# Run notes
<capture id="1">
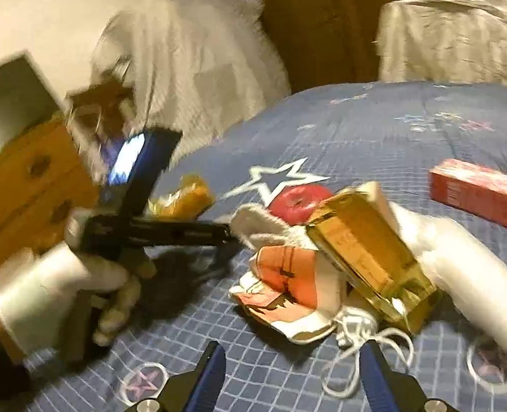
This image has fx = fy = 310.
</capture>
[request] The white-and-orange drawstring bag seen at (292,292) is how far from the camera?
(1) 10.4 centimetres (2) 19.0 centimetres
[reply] 2
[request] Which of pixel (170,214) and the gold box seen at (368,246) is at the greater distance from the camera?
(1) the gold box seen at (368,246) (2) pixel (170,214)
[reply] 2
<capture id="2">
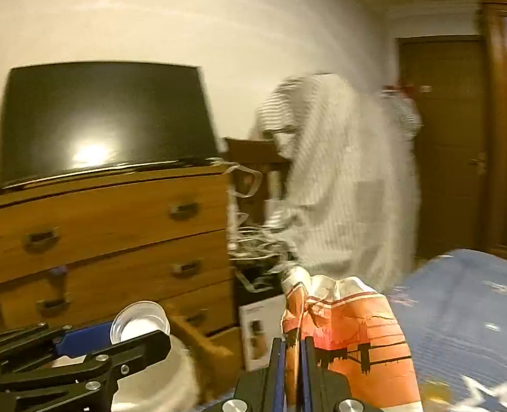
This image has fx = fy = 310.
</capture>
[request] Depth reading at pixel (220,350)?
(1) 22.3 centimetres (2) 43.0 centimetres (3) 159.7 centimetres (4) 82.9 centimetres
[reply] 2
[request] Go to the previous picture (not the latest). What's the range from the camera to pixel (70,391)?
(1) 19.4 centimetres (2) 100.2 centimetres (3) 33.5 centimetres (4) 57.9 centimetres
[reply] 1
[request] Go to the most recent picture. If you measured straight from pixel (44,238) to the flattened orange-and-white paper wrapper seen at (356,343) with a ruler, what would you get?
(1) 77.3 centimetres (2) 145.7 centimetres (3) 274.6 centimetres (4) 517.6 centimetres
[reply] 1
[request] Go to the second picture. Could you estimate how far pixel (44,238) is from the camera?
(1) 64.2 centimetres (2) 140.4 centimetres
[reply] 1
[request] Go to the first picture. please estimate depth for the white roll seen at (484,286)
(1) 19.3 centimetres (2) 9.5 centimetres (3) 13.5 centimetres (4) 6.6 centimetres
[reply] 3
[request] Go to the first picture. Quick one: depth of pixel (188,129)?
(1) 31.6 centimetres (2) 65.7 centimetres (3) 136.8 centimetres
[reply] 3
